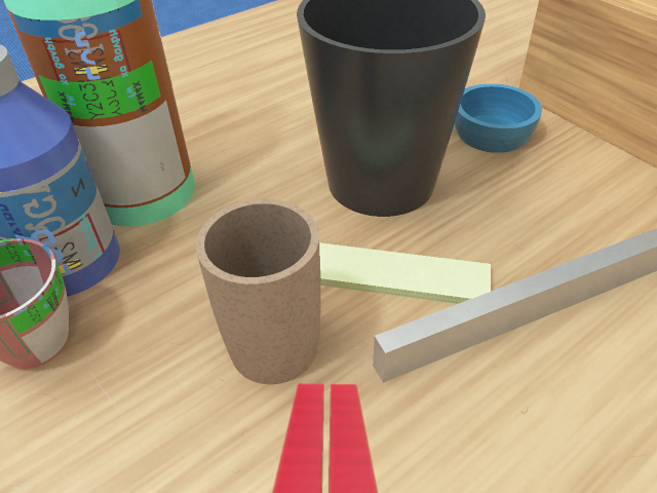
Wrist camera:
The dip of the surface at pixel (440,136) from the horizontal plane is 82 degrees.
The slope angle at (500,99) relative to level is 83 degrees.
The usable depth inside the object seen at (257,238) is 7.1 cm.
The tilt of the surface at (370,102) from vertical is 7 degrees.
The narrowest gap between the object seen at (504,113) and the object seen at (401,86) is 3.2 cm.
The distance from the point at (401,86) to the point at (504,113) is 17.6 cm.
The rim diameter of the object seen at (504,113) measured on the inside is 5.1 cm.
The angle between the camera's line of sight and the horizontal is 44 degrees.
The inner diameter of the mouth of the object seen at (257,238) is 4.3 cm.
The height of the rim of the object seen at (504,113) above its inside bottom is 2.1 cm.
